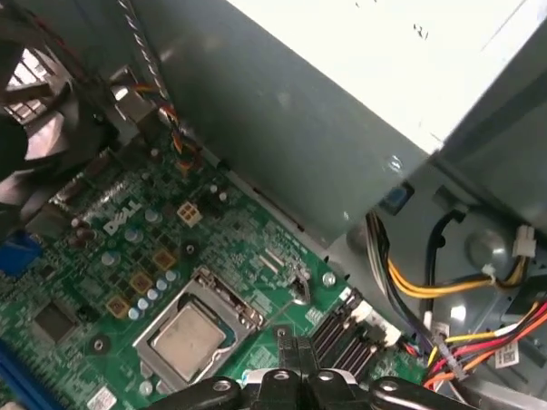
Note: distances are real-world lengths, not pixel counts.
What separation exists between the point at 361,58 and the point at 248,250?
0.14 m

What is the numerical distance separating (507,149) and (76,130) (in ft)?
0.71

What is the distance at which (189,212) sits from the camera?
0.21 m

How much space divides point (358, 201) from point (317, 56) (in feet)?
0.20

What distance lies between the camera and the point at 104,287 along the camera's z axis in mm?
203

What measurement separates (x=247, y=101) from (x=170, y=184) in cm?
10.3

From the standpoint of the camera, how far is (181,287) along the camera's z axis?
0.668 feet

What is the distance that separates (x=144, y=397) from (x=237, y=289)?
0.07 metres

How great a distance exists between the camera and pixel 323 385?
101mm

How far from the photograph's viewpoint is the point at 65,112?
0.16 meters

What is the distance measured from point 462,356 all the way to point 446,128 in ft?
0.43

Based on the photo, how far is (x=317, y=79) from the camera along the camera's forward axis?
0.09m

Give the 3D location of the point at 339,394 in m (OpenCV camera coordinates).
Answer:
(0.018, 0.051, 0.096)

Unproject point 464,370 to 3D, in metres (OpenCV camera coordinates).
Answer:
(0.089, 0.077, 0.162)

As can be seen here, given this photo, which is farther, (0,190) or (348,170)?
(0,190)

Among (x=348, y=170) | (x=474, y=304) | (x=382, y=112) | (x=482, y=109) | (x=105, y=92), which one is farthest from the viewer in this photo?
(x=474, y=304)

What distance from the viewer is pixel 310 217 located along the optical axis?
19.7cm

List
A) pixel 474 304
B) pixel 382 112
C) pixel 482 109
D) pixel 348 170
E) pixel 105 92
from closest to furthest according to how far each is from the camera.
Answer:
pixel 382 112, pixel 348 170, pixel 105 92, pixel 482 109, pixel 474 304

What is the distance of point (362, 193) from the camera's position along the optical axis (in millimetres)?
127

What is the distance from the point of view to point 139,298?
0.662 feet

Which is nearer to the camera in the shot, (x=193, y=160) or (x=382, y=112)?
(x=382, y=112)

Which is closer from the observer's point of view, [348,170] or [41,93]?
[348,170]

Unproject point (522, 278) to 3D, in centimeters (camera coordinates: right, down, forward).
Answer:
(14.7, 4.4, 20.7)
